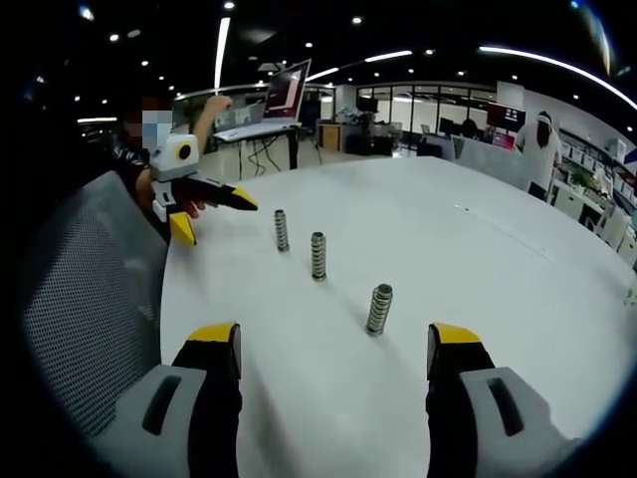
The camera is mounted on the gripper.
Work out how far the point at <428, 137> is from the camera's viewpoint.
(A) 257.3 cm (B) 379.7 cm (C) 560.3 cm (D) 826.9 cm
B
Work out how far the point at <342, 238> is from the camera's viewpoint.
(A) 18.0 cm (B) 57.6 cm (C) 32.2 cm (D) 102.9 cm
C
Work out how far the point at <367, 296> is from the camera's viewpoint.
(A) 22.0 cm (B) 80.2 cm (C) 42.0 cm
A
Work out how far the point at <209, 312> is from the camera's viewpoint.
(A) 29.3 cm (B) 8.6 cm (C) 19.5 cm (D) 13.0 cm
C
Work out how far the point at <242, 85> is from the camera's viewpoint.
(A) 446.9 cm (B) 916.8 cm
A
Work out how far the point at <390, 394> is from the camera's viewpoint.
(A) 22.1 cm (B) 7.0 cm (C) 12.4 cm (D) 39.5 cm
C
